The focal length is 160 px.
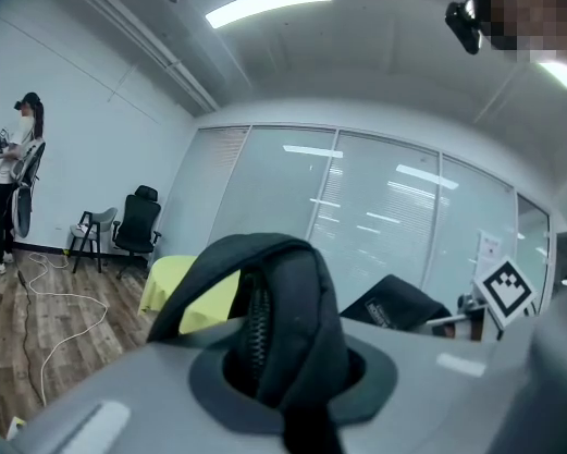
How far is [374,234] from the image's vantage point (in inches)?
53.67

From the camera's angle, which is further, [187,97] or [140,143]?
[187,97]

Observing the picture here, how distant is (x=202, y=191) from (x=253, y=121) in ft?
3.90

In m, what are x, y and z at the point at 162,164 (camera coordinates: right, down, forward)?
(-1.927, -1.001, 2.186)

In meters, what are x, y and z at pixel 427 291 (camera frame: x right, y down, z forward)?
(1.265, 0.561, 1.119)

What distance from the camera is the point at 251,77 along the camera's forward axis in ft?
7.58

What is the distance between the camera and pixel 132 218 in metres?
1.88

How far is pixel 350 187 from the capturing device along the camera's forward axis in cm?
150.1

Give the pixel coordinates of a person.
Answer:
(15, 174)

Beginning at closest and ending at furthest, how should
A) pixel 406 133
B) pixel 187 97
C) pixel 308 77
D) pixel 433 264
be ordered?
pixel 433 264 < pixel 406 133 < pixel 308 77 < pixel 187 97

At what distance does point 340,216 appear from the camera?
148.2cm

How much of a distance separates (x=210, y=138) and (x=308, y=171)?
1.72 m

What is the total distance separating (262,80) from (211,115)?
1061mm

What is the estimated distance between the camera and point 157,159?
209.1cm

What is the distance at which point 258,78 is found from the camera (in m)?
2.25

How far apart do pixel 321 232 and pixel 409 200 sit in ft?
2.96

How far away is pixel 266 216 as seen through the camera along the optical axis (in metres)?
1.70

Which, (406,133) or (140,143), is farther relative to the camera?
(140,143)
